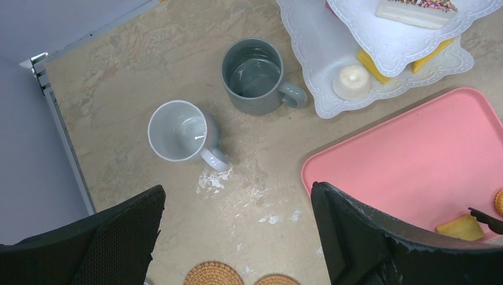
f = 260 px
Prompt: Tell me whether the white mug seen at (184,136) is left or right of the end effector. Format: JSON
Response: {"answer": "left"}

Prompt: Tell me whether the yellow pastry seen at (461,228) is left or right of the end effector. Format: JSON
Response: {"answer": "right"}

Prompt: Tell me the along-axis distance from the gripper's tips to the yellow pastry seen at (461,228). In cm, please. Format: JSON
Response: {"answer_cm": 7.9}

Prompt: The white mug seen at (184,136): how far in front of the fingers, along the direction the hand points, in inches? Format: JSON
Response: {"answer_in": 8.9}

